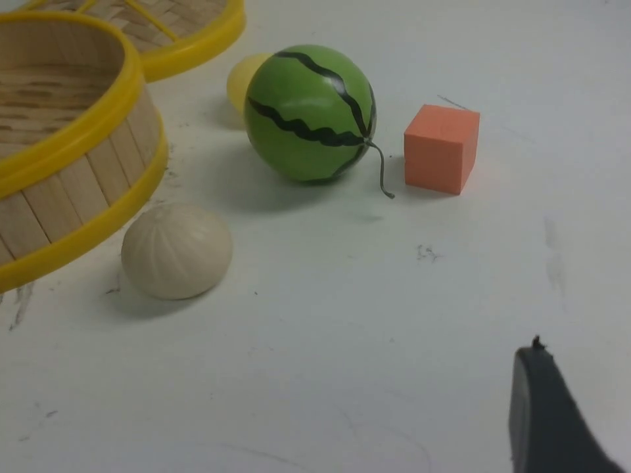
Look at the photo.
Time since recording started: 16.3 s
What is the direct line distance between point (394, 257) and the beige bun at (177, 249)? No need to be exact. Spell it out.
one hundred seven millimetres
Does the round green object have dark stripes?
Yes, it has dark wavy stripes.
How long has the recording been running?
16.3 s
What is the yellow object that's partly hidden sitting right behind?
the watermelon
Point (305, 354) to point (569, 441), how far? No need to be exact. Spell it out.
two hundred three millimetres
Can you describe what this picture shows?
A toy watermelon, an orange-red block, a pale bun-shaped object, a yellow object and a yellow-rimmed steamer-like basket sit on a scuffed white surface, with part of a dark gripper at the lower right.
